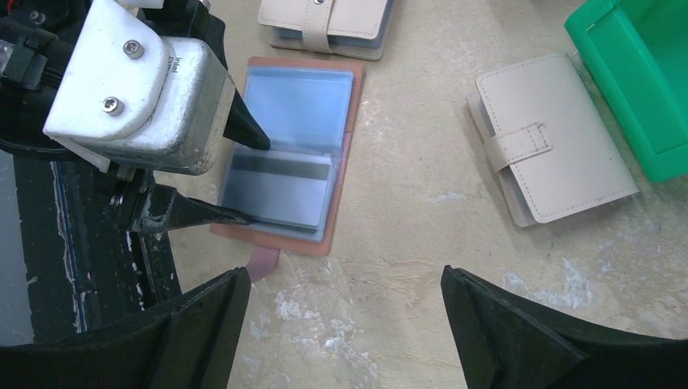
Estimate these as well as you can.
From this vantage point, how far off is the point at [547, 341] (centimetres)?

7.1 cm.

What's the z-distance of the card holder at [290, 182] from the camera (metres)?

0.276 m.

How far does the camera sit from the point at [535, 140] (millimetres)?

221 mm.

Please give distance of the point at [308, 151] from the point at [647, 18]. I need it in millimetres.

257 mm.

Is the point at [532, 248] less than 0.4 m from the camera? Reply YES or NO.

YES.

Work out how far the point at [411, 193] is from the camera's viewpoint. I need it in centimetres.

26.7 cm.

